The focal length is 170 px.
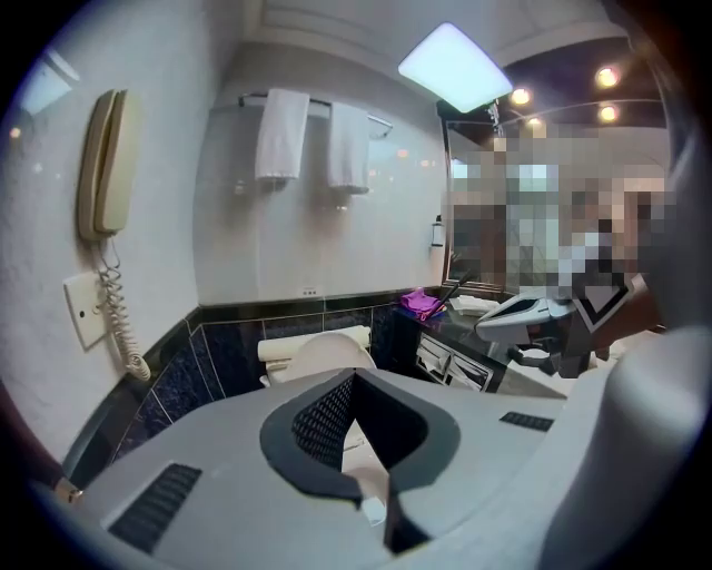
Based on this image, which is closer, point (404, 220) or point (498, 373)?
point (498, 373)

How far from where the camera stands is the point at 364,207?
0.65 metres

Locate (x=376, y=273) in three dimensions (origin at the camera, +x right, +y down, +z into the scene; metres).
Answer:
(0.104, -0.039, 0.733)

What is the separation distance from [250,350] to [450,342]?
29.17 inches

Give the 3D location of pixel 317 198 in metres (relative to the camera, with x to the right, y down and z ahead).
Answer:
(-0.129, -0.304, 0.568)

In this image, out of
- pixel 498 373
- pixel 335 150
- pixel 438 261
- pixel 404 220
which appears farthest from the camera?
pixel 438 261

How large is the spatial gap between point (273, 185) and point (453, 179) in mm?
997

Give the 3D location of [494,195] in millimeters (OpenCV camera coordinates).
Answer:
(954, -586, 861)

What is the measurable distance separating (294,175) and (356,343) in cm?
54.8

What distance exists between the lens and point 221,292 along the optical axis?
0.49 m

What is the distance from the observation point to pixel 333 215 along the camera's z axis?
605mm

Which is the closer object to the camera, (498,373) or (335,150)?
(498,373)

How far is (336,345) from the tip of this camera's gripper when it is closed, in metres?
0.42

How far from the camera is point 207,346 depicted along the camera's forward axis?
0.49 m

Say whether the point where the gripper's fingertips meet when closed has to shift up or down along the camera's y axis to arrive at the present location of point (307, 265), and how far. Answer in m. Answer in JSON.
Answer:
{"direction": "up", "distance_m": 0.115}

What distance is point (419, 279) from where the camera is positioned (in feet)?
2.80

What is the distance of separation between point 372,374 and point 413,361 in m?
0.73

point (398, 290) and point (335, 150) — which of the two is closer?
point (335, 150)

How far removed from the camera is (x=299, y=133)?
0.41 meters

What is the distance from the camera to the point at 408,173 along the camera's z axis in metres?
0.71

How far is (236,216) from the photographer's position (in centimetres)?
46.9

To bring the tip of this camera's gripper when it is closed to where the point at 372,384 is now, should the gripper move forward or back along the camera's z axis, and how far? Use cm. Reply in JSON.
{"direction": "back", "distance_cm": 2.4}

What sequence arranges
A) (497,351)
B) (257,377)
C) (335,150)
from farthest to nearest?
1. (257,377)
2. (335,150)
3. (497,351)

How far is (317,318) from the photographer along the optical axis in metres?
0.66

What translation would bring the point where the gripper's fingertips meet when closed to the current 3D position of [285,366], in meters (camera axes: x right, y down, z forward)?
(-0.238, 0.236, 0.405)

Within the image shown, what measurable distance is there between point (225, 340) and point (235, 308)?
13.5 cm

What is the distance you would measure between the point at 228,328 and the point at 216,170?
0.55 metres
